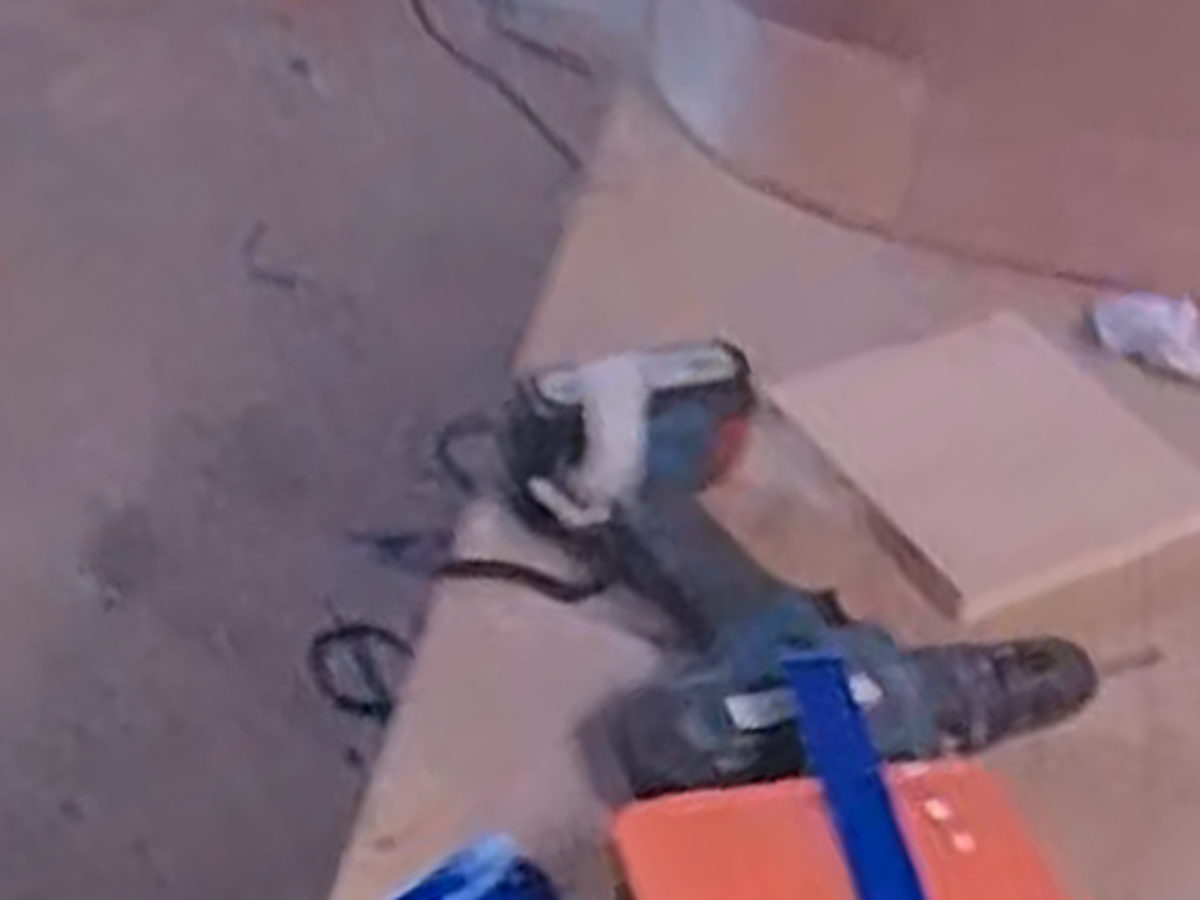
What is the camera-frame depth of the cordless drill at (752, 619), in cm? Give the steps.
Edges: (518, 381), (1095, 696)
Actual size across the line of sight ≈ 27.5 cm
Size in pixels = sqrt((1095 - 518)^2 + (696 - 381)^2) = 657 px
Focal length ≈ 2010 px
Depth = focal length * actual size / size in pixels = 2010 * 27.5 / 657 = 84.1 cm
